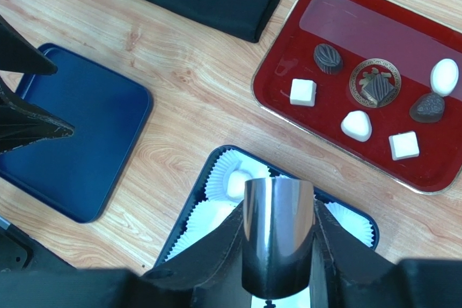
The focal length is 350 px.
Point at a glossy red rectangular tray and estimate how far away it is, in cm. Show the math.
Location: (401, 39)
Edge pixels: (344, 150), (418, 13)
Apparent span = sqrt((418 - 344)**2 + (150 - 13)**2) = 156 px
Actual span ~ 16.4 cm
Depth = focal length * actual span / apparent span = 350 * 16.4 / 156 = 36.8 cm
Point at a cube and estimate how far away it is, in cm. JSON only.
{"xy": [303, 92], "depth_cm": 37.8}
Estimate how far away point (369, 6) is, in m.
0.38
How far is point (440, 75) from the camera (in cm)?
35.9
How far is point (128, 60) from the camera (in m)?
0.44
